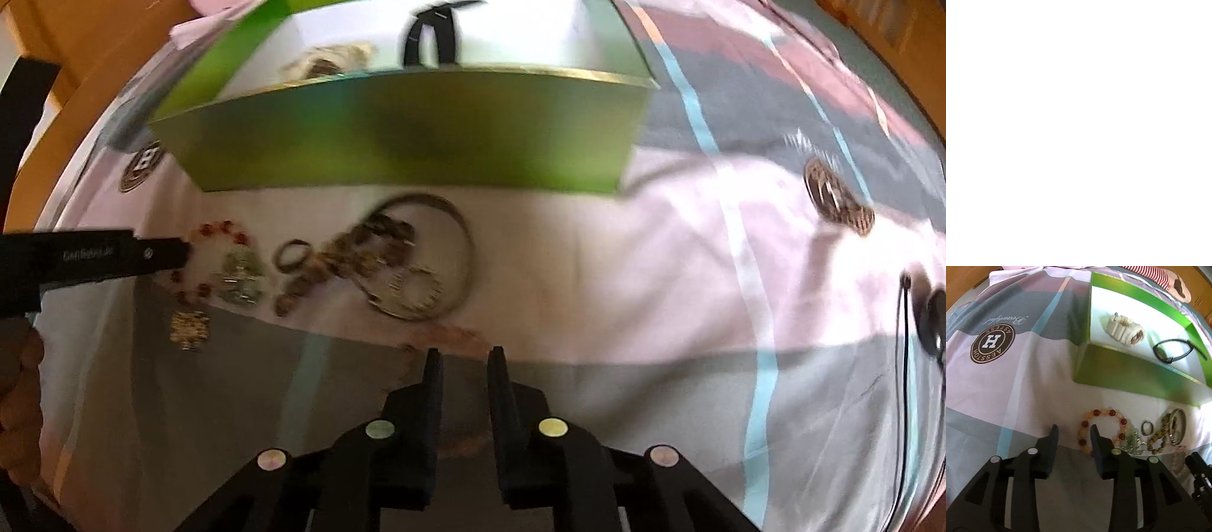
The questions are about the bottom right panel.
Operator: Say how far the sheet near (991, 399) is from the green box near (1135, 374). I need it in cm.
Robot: roughly 16.1 cm
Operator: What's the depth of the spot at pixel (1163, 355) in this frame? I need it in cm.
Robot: roughly 19.0 cm
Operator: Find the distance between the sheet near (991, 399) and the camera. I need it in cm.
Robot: roughly 12.5 cm
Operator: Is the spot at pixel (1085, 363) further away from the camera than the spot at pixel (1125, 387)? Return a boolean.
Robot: false
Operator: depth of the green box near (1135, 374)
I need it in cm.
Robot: roughly 11.1 cm
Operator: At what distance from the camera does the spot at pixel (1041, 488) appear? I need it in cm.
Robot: roughly 10.8 cm
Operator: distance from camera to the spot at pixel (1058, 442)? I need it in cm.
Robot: roughly 12.7 cm
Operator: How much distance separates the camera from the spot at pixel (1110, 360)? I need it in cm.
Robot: roughly 9.7 cm
